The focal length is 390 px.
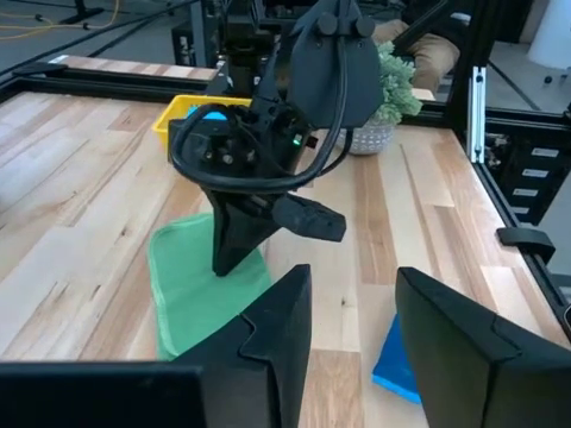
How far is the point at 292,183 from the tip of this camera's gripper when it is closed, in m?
0.143

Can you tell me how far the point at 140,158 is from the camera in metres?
0.550

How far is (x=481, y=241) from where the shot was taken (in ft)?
1.400

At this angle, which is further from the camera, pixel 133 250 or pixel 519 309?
pixel 133 250

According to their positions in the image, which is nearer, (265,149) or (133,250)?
(265,149)

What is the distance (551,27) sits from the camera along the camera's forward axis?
13.424 ft

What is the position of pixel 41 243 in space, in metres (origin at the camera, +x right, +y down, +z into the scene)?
(-0.244, 0.029, 0.410)

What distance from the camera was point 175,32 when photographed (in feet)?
8.957

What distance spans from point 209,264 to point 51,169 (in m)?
0.285

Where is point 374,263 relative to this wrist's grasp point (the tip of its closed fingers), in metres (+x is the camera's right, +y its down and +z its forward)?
(0.072, 0.031, 0.287)

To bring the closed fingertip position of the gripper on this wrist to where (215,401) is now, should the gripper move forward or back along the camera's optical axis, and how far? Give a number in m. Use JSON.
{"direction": "back", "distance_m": 0.071}

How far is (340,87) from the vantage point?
0.793 feet

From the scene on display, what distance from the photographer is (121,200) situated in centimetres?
47.2

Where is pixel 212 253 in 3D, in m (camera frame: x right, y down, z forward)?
(-0.071, 0.039, 0.389)

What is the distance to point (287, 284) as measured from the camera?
9.1 centimetres

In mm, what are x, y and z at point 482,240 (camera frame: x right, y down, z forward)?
(230, 31, 428)

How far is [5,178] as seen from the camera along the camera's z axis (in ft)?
1.639

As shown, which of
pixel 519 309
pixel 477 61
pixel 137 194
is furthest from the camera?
pixel 477 61

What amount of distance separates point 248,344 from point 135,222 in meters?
0.408

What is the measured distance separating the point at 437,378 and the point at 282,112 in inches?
9.55

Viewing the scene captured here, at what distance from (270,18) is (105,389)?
31.1cm

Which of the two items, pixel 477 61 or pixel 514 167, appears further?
pixel 514 167

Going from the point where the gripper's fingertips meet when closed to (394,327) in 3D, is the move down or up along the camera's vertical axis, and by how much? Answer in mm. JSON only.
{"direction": "down", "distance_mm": 77}

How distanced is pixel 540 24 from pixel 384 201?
516.5 cm

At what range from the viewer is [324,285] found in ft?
1.213

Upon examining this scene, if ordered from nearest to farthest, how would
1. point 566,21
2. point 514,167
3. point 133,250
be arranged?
1. point 133,250
2. point 514,167
3. point 566,21

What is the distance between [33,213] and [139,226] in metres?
0.119
